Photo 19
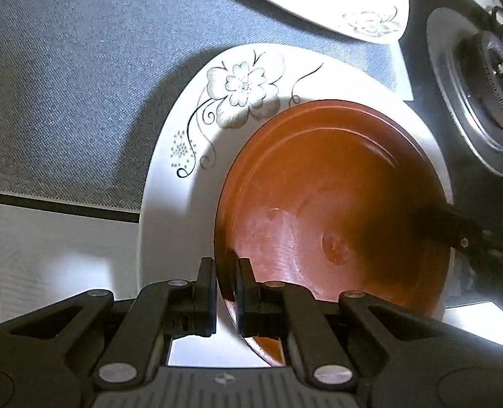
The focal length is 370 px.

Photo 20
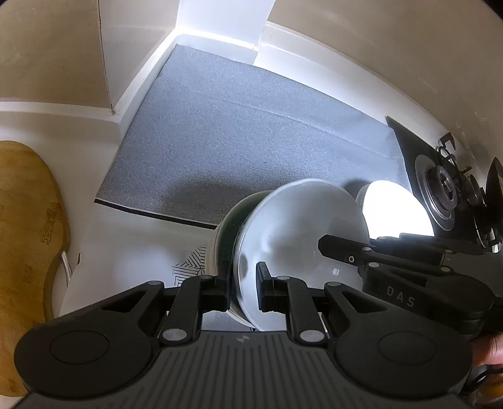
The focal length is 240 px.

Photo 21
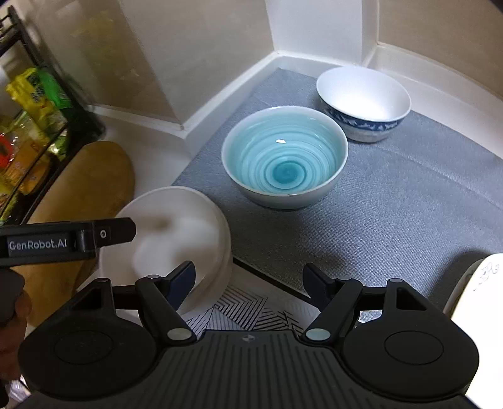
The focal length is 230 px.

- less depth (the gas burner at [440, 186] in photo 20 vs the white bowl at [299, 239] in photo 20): The white bowl.
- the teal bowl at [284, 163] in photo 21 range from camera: 252 mm.
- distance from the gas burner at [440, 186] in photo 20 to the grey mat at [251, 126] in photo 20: 429 mm.
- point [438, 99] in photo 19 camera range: 248 mm.
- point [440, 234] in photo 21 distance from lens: 182 mm.
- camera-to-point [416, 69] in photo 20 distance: 378 mm.
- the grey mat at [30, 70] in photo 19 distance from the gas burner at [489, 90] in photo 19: 339 mm.
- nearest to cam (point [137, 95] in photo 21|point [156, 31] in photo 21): Point [156, 31] in photo 21.
